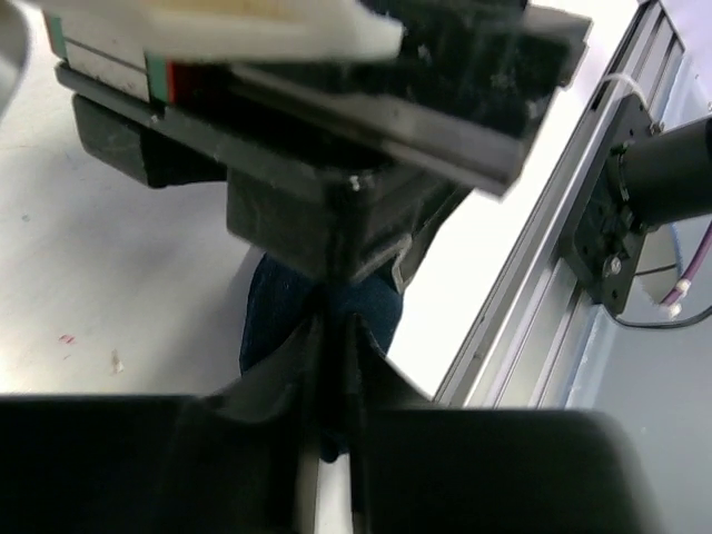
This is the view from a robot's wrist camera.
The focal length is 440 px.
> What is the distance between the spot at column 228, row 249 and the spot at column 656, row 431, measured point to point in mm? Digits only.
317
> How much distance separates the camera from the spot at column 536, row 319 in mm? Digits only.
247
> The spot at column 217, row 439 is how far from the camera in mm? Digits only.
36
